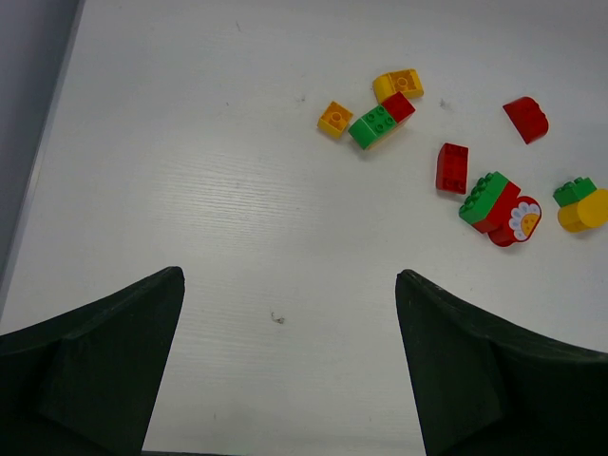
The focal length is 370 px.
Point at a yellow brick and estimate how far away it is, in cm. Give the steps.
Pixel: (334, 121)
Opposite edges: (326, 132), (343, 107)
Size in pixels = sqrt((343 - 326)**2 + (132 - 107)**2) = 30 px
Physical size ~ 3.8 cm
Distance = focal length * physical size / size in pixels = 370 * 3.8 / 30 = 46.9 cm
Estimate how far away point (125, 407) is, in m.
0.101
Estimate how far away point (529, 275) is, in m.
0.457
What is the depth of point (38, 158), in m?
0.418
